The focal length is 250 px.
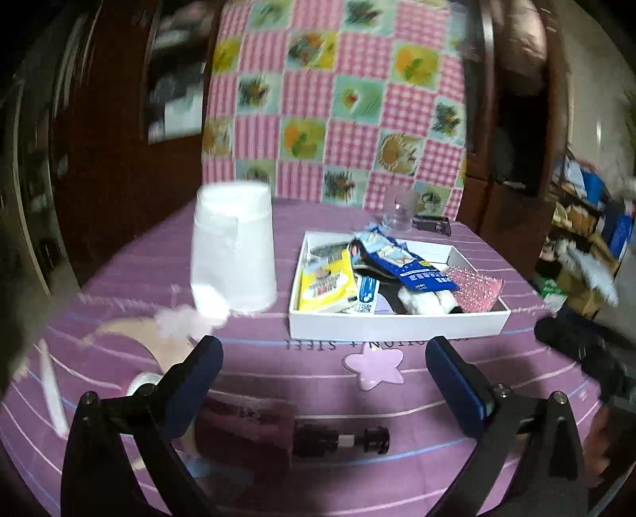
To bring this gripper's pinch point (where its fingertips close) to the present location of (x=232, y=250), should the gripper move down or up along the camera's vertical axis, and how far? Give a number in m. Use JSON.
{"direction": "up", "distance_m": 0.052}

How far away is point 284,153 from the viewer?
0.584 m

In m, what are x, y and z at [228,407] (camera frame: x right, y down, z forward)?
(-0.058, 0.086, 0.124)

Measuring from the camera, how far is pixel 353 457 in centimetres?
14.2

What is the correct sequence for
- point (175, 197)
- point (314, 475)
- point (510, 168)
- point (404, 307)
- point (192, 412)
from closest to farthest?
point (192, 412) < point (314, 475) < point (404, 307) < point (510, 168) < point (175, 197)

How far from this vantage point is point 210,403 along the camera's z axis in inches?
4.85

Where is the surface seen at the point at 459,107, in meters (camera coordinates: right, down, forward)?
(0.347, -0.406, 0.451)

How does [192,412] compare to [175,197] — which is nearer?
[192,412]

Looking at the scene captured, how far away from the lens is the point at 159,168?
619mm

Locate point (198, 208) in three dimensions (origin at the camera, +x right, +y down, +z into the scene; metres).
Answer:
(-0.127, -0.059, 0.219)

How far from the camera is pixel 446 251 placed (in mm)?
404

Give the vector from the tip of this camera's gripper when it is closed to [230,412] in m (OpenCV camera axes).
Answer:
(-0.056, 0.053, -0.010)

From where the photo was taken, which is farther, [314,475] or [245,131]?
[245,131]

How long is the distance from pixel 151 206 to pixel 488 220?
114.0 centimetres

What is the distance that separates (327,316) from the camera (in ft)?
0.753

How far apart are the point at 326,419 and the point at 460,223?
68.3cm

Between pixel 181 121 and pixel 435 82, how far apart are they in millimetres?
738

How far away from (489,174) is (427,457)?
763mm

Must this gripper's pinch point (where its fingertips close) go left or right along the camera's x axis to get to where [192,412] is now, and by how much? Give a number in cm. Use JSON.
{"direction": "left", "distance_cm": 4.9}

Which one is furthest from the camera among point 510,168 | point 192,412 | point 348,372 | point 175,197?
point 175,197

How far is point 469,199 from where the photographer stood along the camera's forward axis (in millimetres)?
638

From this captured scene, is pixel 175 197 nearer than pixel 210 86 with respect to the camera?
No

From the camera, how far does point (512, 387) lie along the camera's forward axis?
18.4 centimetres

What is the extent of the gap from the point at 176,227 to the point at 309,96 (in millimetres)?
447

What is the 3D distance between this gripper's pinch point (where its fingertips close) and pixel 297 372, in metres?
0.107

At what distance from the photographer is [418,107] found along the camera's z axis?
46.5 centimetres

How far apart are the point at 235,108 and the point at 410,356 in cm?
65.9
